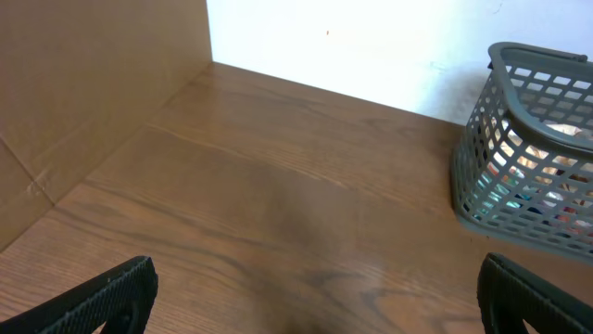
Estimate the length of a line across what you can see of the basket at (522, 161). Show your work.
Real size ≈ 37.9 cm
Edges: (522, 44), (522, 243)
Apparent size = 243 - 44 = 199 px
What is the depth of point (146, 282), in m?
0.087
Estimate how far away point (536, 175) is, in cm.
44.6
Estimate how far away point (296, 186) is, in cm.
64.2
